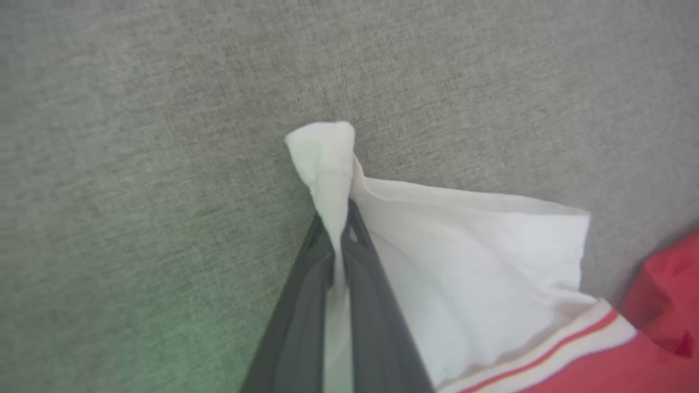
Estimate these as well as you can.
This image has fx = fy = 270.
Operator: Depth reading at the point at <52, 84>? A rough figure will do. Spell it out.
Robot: Seventy-six millimetres
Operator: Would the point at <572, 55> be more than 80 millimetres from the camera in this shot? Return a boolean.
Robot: True
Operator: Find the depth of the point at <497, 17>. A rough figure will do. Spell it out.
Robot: One hundred four millimetres
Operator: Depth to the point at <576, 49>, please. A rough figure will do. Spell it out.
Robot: One hundred nine millimetres
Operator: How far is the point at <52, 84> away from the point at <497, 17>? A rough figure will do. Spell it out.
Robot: One hundred fifty-five millimetres
